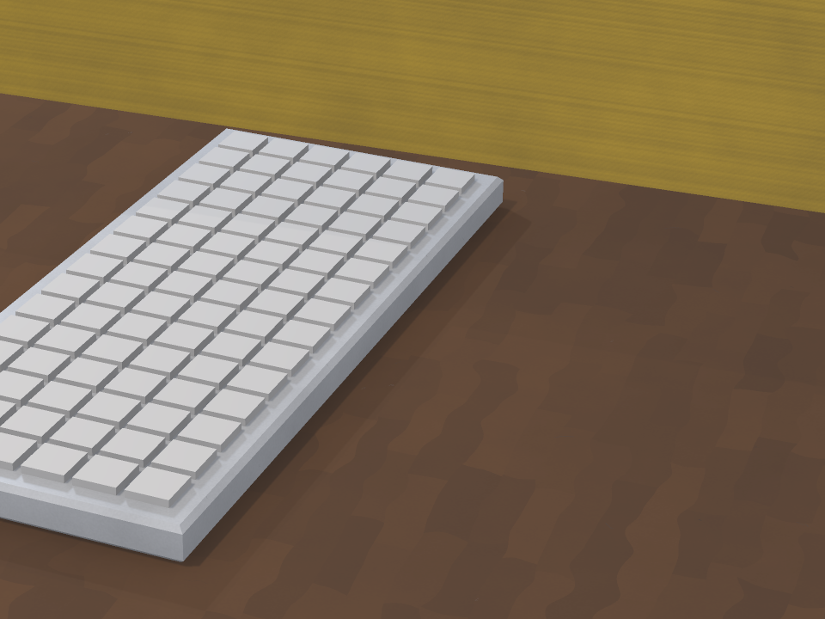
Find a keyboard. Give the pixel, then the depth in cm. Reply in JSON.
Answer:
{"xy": [212, 331], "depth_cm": 85.9}

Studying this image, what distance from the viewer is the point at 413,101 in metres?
1.313

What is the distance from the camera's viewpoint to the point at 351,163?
997mm

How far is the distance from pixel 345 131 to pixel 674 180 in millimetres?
189

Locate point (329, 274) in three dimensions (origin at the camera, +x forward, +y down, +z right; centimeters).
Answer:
(90.6, -1.3, -3.2)

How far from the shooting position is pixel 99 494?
0.763 m

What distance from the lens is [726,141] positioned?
126.6 cm

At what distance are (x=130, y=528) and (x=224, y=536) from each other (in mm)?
33

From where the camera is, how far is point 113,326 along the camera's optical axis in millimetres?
861

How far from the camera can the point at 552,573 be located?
0.754m

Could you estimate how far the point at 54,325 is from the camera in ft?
2.842

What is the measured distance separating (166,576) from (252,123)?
632 millimetres

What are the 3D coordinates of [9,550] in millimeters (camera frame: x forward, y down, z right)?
(759, 77, -129)

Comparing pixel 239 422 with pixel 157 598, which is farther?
pixel 239 422

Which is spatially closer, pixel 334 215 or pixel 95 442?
pixel 95 442

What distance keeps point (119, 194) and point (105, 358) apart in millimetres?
179

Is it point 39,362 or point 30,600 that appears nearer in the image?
point 30,600

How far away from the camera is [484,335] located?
897 mm
